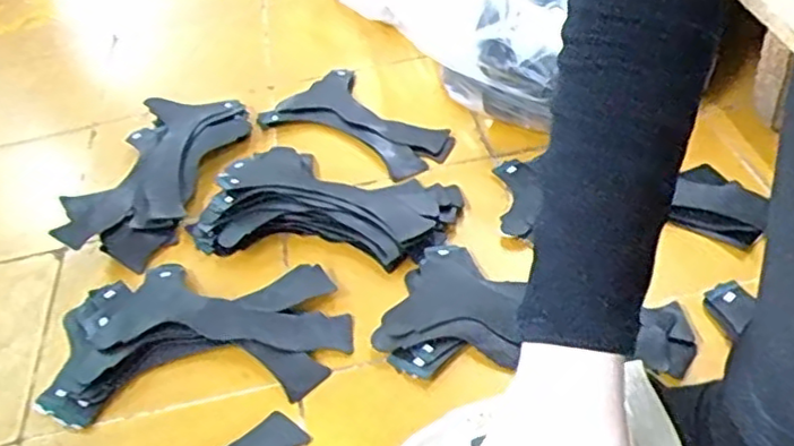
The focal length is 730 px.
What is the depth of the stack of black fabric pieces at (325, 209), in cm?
64.2
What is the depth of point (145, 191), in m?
0.696
